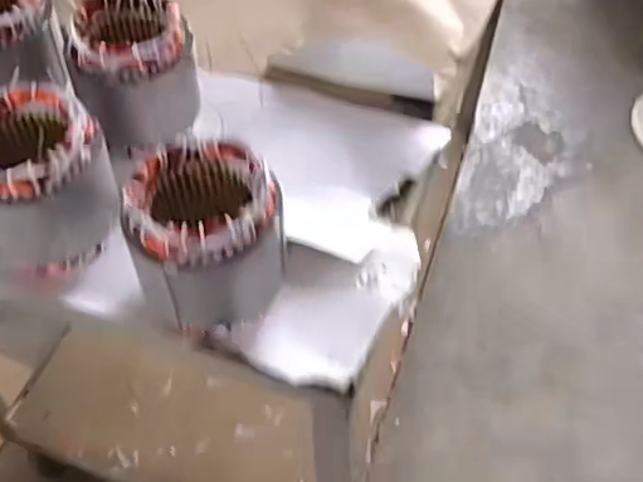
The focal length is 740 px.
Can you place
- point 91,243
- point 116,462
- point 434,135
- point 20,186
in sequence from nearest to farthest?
point 20,186, point 91,243, point 434,135, point 116,462

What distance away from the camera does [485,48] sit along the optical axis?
1584 millimetres

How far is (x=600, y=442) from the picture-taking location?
1.65 metres

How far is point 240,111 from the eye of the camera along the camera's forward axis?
0.94 metres

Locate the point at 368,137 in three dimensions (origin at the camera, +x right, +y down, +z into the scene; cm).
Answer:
(5.8, -13.3, 94.4)

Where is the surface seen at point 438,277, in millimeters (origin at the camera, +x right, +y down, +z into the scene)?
(290, 90, 1883)

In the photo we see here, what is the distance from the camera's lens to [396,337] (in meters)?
1.49

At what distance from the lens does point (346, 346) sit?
0.78 m

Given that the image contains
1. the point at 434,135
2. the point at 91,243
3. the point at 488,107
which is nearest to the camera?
the point at 91,243

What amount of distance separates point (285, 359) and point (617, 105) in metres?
1.91

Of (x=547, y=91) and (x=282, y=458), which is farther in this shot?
(x=547, y=91)

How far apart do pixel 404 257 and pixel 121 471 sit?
78.6 centimetres

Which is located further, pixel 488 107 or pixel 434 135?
pixel 488 107

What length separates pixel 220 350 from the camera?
0.76 metres

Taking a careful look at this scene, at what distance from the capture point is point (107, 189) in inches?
31.22

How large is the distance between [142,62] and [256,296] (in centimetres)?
30.7

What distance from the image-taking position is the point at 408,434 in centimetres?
162.3

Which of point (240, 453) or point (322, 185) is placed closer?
point (322, 185)

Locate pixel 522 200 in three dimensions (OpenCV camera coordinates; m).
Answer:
(0.548, -0.113, 2.068)

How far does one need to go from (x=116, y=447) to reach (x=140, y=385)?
0.13 metres

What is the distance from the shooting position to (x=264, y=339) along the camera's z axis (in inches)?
30.58

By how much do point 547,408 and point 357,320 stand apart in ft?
3.54

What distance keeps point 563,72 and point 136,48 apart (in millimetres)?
1939
